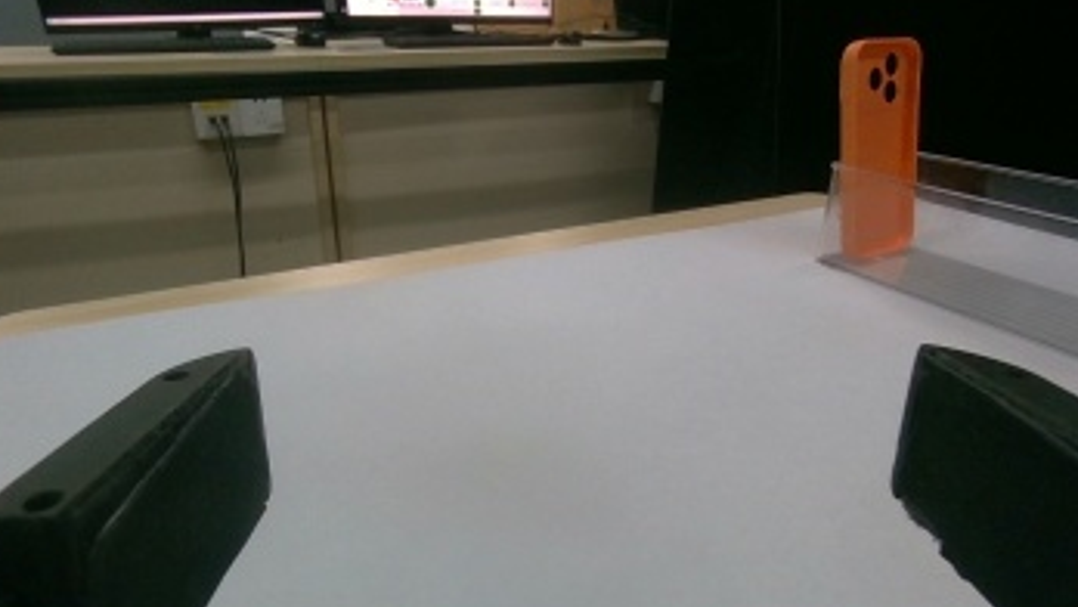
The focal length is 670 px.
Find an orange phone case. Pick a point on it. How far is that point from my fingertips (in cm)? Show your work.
Where the fingertips would meet: at (570, 376), depth ≈ 11.4 cm
Orange phone case: at (881, 60), depth ≈ 45.8 cm
Forward = object depth - fingertip depth = 45.8 - 11.4 = 34.4 cm
Right of the fingertips ≈ 24.3 cm
Down from the fingertips ≈ -19.4 cm
Total distance = sqrt(forward^2 + right^2 + down^2) = sqrt(34.4^2 + 24.3^2 + (-19.4)^2) = 46.4 cm
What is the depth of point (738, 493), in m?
0.265
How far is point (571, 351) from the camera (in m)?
0.372
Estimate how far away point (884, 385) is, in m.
0.341
